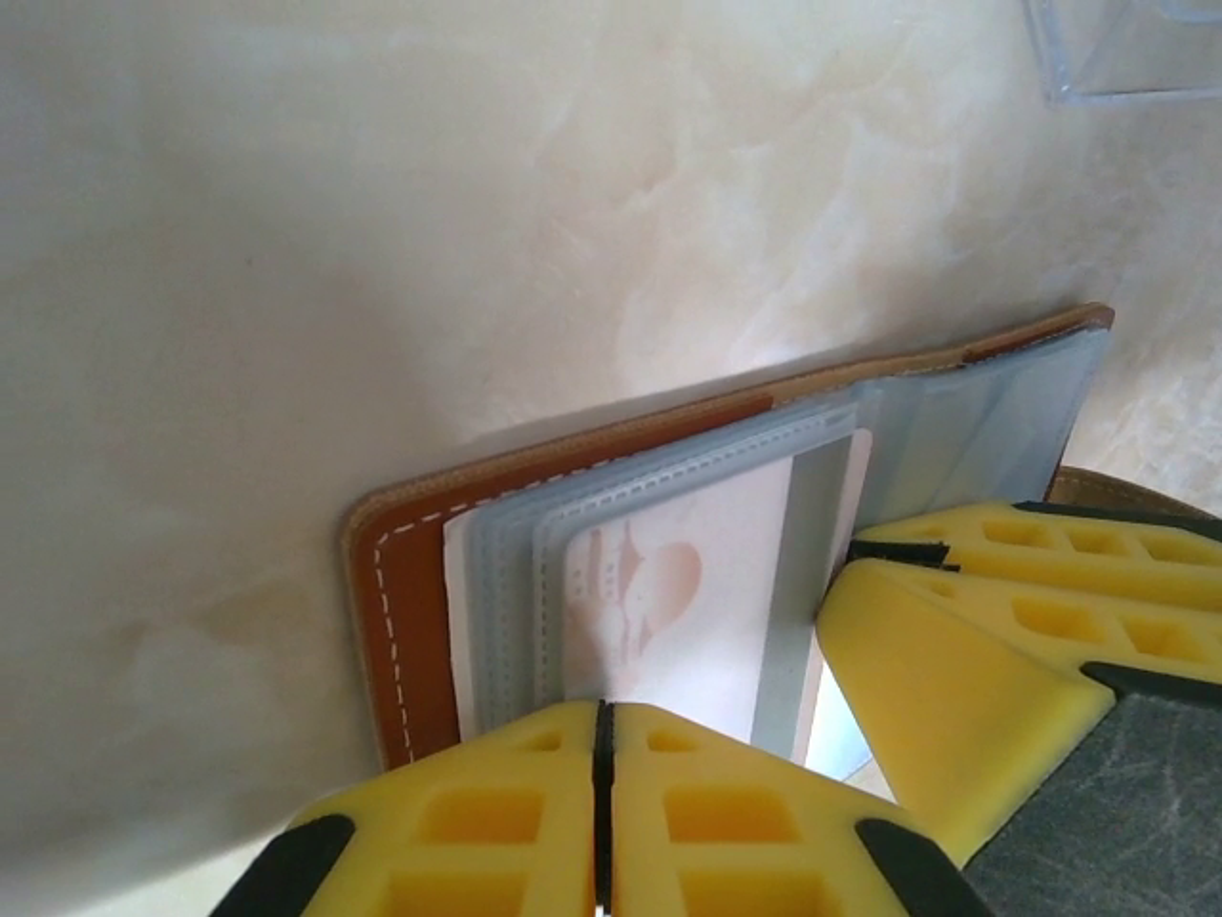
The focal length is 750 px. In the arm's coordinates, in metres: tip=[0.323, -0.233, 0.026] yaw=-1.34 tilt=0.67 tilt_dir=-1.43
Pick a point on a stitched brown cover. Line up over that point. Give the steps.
Stitched brown cover: pixel (392, 612)
Spot straight below the gripper: (580, 714)
Gap right in the picture ≈ -0.021 m
Gap up in the picture ≈ 0.025 m
Picture right, in the arm's axes = (cos(yaw), sin(yaw)) = (cos(-1.34), sin(-1.34)) = (0.229, -0.973)
Picture up, in the arm's axes = (-sin(yaw), cos(yaw)) = (0.973, 0.229)
Move = gap right × picture right + gap up × picture up = -0.021 × (0.229, -0.973) + 0.025 × (0.973, 0.229) = (0.020, 0.026) m
New position = tip + move = (0.323, -0.233) + (0.020, 0.026) = (0.343, -0.207) m
Length of the move = √(0.020² + 0.026²) = 0.033 m
Lined up already (within 0.02 m)? 0.033 ≥ 0.02, so no
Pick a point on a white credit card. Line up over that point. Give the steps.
White credit card: pixel (705, 593)
Spot straight below the gripper: (580, 714)
Gap right in the picture ≈ 0.021 m
Gap up in the picture ≈ 0.010 m
Picture right, in the arm's axes = (cos(yaw), sin(yaw)) = (cos(-1.34), sin(-1.34)) = (0.229, -0.973)
Picture up, in the arm's axes = (-sin(yaw), cos(yaw)) = (0.973, 0.229)
Move = gap right × picture right + gap up × picture up = 0.021 × (0.229, -0.973) + 0.010 × (0.973, 0.229) = (0.015, -0.018) m
New position = tip + move = (0.323, -0.233) + (0.015, -0.018) = (0.338, -0.251) m
Length of the move = √(0.015² + (-0.018)²) = 0.023 m
Lined up already (within 0.02 m)? 0.023 ≥ 0.02, so no
